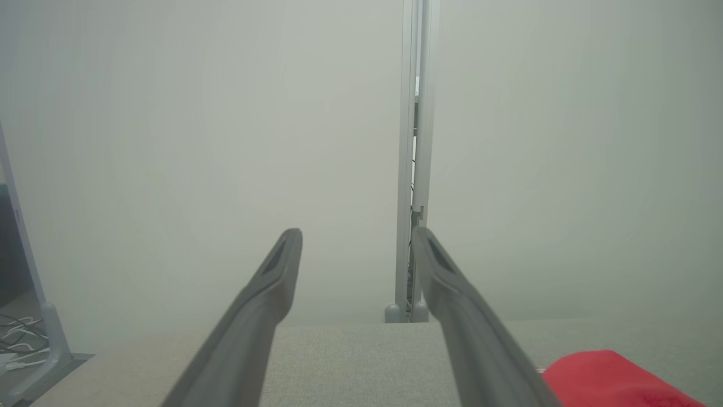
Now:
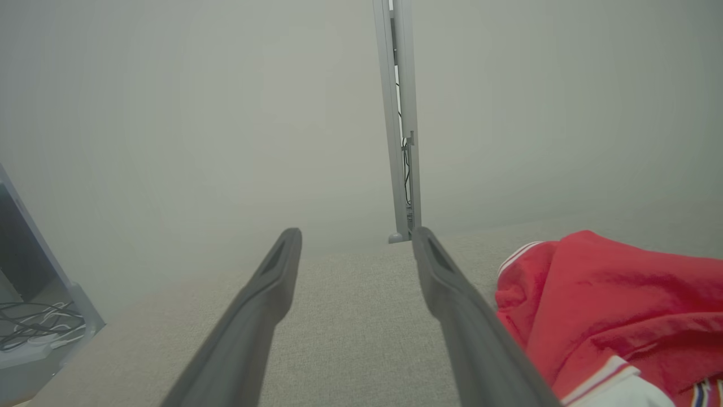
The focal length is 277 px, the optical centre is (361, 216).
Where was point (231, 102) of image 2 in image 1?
[251, 153]
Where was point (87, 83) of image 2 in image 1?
[116, 114]
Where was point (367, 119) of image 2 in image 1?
[381, 187]
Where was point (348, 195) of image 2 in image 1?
[351, 257]
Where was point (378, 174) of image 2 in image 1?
[384, 240]
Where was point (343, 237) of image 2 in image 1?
[338, 299]
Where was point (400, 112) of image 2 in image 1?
[413, 183]
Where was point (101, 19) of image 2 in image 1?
[144, 59]
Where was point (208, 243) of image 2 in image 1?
[198, 285]
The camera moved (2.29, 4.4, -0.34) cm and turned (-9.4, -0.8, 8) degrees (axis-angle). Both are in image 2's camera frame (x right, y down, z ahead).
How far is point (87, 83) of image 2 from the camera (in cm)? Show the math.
Match in image 1: (116, 114)
Lens distortion: too large to triangulate
Depth ≈ 57.6 cm
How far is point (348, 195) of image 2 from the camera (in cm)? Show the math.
Match in image 1: (351, 257)
Lens distortion: small
Corrected for the turn = (351, 257) rotated by (9.4, 0.8, -8) degrees = (358, 212)
Disparity in y = 212 - 195 = 17 px
Pixels from centre = 212 - 216 = -4 px
Depth = (focal length × move down - pixels from centre × move ahead) / disparity = (277 × 4.4 - (-4) × (-0.34)) / 17 = (1218.8 - 1.36) / 17 = 1217.44 / 17 = 71.6 cm
